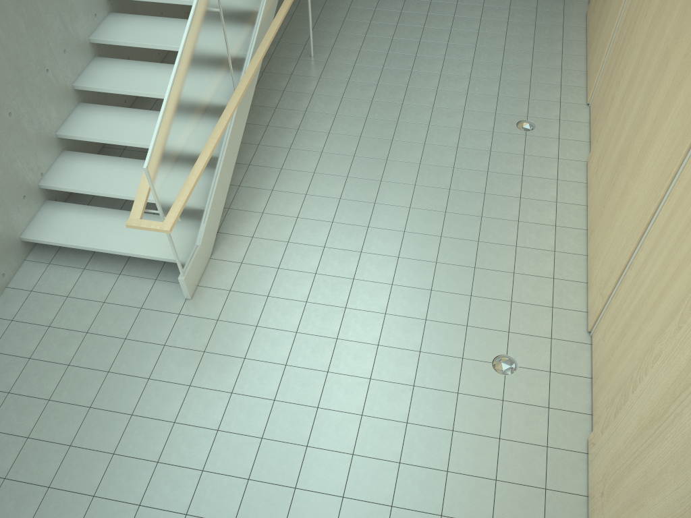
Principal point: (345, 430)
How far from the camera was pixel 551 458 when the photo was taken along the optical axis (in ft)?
12.7

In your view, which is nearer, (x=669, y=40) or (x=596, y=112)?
(x=669, y=40)

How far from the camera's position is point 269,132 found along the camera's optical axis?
228 inches

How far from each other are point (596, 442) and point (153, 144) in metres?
3.47

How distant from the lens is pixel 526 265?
4.80 metres

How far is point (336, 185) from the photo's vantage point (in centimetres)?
536

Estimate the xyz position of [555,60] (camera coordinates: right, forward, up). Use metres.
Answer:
(2.34, 6.40, 4.14)

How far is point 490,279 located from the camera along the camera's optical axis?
4721 millimetres

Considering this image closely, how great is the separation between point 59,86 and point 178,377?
2956 millimetres

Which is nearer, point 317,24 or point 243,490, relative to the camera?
point 243,490

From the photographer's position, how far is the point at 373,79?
6.26m

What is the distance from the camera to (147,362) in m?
4.34

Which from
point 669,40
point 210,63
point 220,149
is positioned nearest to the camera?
point 669,40

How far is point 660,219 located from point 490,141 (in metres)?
2.84

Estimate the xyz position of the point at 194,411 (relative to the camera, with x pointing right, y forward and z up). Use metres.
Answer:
(-1.09, 4.11, 0.14)

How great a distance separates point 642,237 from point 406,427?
1.92 meters

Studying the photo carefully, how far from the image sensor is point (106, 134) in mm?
5000

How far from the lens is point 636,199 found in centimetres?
380

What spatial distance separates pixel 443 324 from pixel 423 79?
3470mm

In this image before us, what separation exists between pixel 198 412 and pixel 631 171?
11.5ft

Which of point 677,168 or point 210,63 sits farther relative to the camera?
point 210,63

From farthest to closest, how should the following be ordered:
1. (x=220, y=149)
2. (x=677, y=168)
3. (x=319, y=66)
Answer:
(x=319, y=66) → (x=220, y=149) → (x=677, y=168)

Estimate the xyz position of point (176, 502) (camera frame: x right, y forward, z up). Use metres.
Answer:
(-1.11, 3.75, -0.47)
